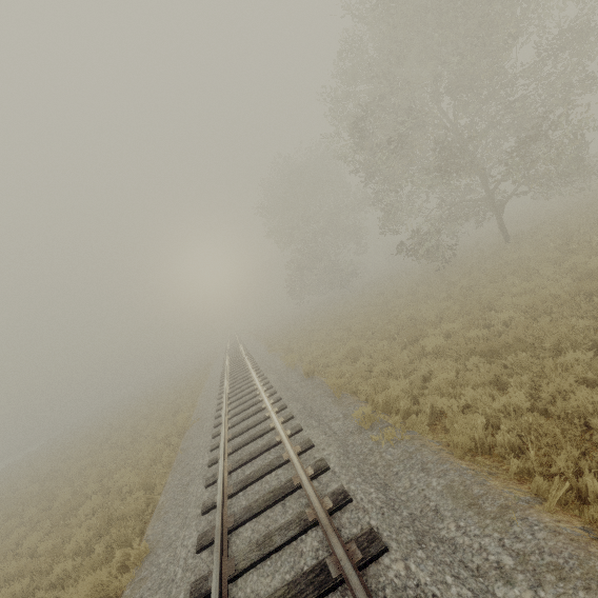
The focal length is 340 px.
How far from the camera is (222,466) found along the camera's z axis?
7628 mm

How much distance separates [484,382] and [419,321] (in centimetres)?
709

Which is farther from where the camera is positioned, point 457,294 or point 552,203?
point 552,203

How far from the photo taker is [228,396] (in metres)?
15.3

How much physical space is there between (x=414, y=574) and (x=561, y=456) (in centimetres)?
238

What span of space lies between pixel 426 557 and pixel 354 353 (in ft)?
32.9

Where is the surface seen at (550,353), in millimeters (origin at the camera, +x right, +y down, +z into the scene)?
(5067, 1090, 6962)

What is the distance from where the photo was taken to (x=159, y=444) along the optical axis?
14.4 meters

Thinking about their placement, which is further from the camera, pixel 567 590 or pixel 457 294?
pixel 457 294

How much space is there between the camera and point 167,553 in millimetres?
6133

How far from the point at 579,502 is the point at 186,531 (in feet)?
20.0

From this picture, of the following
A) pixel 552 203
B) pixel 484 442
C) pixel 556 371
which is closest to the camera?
pixel 484 442

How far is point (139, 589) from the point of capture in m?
5.56

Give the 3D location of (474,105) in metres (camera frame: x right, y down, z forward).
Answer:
(9.60, -10.61, 18.45)

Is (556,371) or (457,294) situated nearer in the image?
(556,371)

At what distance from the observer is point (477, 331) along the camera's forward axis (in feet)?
30.3

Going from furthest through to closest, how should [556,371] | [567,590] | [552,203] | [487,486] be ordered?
[552,203]
[556,371]
[487,486]
[567,590]

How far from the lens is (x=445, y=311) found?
507 inches

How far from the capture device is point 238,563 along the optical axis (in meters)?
4.69

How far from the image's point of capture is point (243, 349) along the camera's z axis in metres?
33.3

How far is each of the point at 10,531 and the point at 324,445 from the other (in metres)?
13.9
